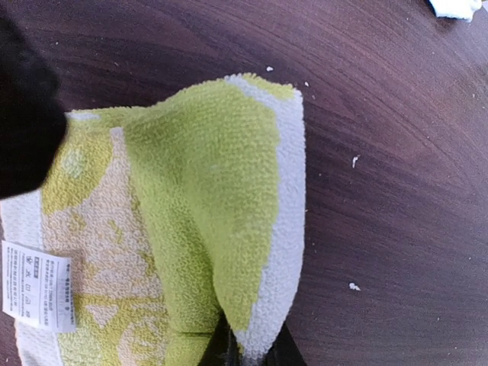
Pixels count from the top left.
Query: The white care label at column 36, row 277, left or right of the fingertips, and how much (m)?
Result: 0.082m left.
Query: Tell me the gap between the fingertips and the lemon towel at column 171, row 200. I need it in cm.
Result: About 5.6cm.
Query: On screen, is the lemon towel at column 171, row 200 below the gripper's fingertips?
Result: No.
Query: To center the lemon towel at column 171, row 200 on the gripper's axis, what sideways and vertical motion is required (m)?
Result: 0.027m left; 0.048m up.
